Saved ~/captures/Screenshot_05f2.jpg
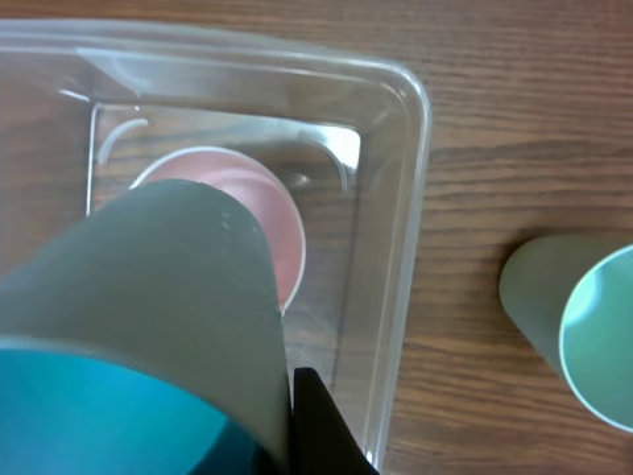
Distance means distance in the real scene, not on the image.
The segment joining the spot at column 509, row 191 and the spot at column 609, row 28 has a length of 9.6cm.
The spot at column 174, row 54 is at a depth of 14.5cm.
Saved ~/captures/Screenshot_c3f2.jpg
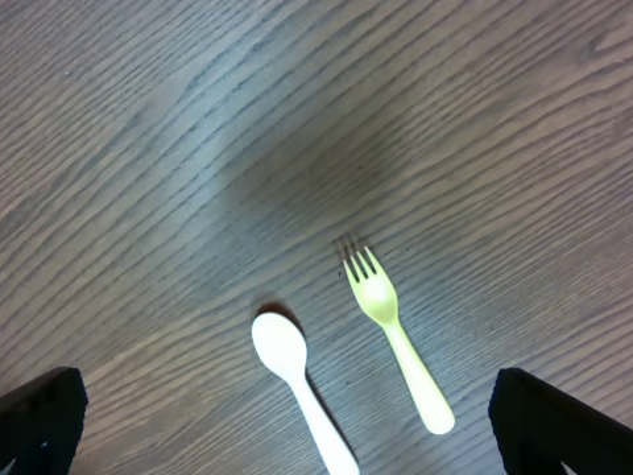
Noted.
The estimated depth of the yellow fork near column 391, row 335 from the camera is 29.6cm.
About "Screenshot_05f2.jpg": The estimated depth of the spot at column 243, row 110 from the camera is 23.6cm.
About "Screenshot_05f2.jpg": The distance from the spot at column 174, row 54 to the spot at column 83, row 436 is 12.2cm.
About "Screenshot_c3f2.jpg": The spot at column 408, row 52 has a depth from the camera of 25.1cm.
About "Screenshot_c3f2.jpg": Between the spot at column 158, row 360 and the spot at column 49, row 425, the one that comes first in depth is the spot at column 49, row 425.
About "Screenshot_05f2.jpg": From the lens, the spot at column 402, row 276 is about 15.2cm away.
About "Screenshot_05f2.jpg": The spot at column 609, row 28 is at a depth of 23.3cm.
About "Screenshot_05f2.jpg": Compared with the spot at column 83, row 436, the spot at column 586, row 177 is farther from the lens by 14.5cm.
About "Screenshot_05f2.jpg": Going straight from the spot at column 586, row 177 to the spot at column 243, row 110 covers 19.2cm.
